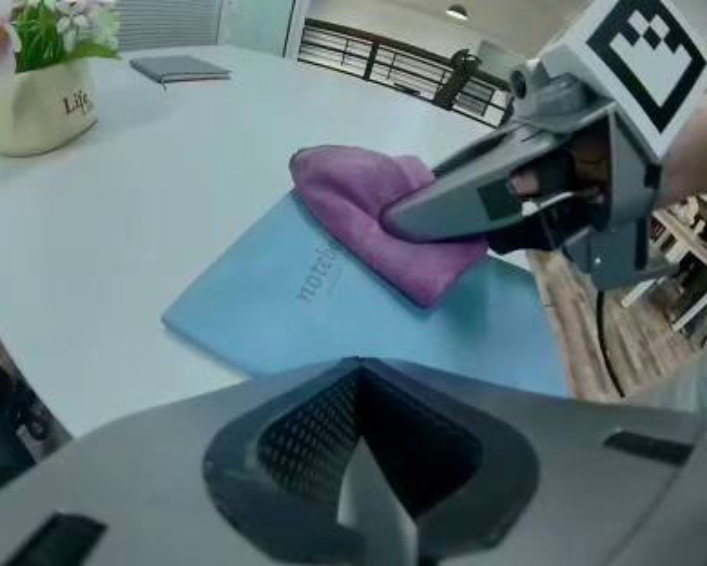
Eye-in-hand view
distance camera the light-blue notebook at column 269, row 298 Roughly 5.3 inches.
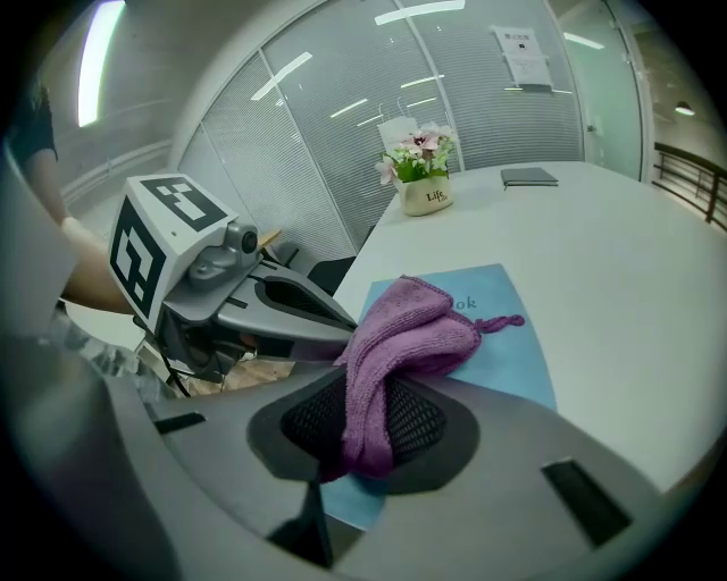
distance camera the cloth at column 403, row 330 Roughly 4.1 inches.
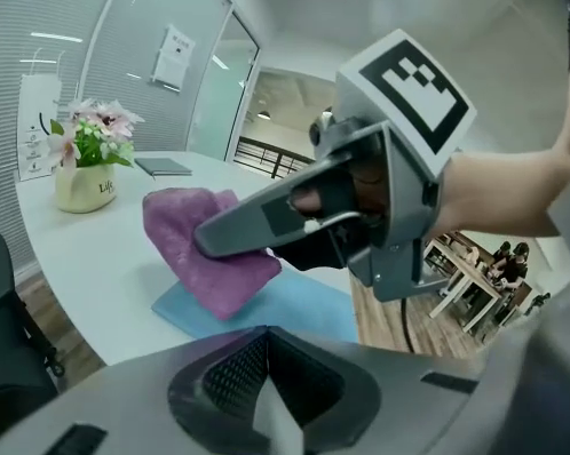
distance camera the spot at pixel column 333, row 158 Roughly 4.0 inches.
